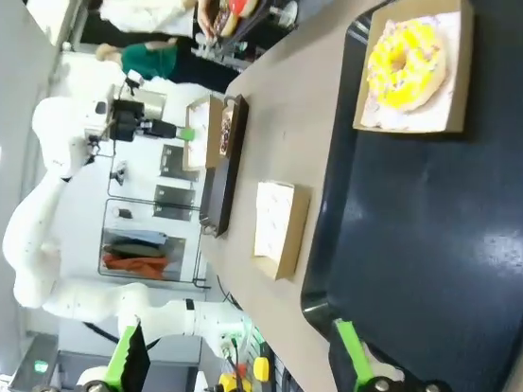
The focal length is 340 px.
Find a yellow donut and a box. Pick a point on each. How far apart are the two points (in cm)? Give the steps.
Yellow donut: at (409, 59), depth ≈ 24.8 cm
Box: at (280, 267), depth ≈ 49.4 cm
Difference across the image ≈ 22.0 cm
Depth difference = 49.4 - 24.8 = 24.6 cm
Distance = √(difference across the image² + depth difference²) = √(22.0² + 24.6²) = 33.0 cm
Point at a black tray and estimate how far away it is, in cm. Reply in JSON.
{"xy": [421, 258], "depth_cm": 26.7}
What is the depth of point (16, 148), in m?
3.152
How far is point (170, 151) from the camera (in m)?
4.229
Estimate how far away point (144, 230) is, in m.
4.248
